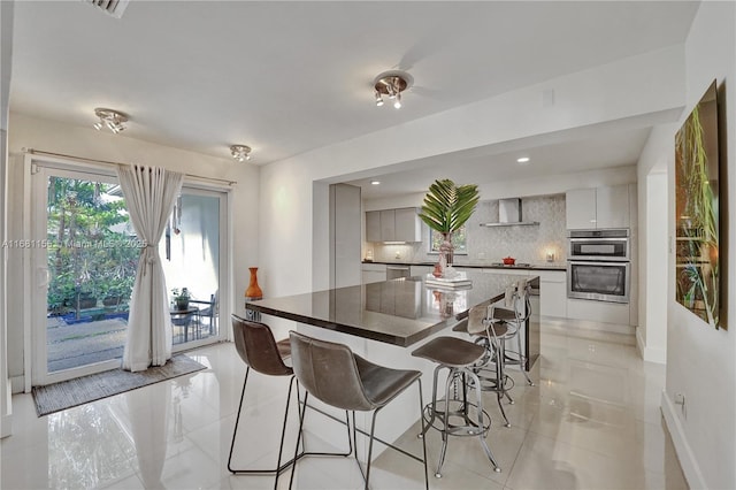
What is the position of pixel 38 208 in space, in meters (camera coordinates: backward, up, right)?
(-2.99, 0.33, -2.97)

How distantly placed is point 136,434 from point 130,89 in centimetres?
242

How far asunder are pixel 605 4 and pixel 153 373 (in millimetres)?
4430

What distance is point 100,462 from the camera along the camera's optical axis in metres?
1.93

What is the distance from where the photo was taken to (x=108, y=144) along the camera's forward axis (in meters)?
3.35

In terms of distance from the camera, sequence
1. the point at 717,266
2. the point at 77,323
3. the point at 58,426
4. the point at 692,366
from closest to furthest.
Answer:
1. the point at 717,266
2. the point at 692,366
3. the point at 58,426
4. the point at 77,323

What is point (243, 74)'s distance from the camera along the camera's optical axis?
223 centimetres

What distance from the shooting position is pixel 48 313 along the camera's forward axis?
3094 millimetres

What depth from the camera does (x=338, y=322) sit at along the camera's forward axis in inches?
56.5

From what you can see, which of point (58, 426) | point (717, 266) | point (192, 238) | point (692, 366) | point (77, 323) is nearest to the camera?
point (717, 266)

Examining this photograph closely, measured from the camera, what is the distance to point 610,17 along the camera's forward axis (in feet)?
5.52

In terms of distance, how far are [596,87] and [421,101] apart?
1163 mm

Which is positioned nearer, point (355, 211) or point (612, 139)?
point (612, 139)

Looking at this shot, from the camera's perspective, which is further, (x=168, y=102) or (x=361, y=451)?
(x=168, y=102)

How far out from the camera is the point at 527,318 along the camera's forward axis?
2916mm

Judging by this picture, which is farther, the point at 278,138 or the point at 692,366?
the point at 278,138

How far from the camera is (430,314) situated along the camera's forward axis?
1.59 meters

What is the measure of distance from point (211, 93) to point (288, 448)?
254 cm

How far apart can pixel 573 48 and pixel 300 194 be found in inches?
118

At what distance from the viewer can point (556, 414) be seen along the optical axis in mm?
2453

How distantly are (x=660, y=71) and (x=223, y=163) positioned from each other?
4.24m

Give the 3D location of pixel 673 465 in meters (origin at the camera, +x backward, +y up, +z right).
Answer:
(-1.87, -1.24, 1.72)

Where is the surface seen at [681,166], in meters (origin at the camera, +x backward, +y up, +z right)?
(-1.92, 0.46, 1.82)
